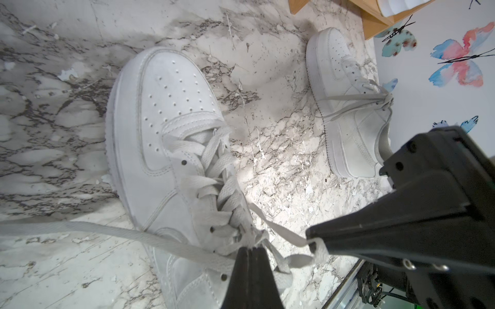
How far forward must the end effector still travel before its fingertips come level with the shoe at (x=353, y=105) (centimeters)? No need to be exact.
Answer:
25
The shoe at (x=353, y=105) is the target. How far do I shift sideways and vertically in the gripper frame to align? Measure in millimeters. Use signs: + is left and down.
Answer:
(-183, -26)
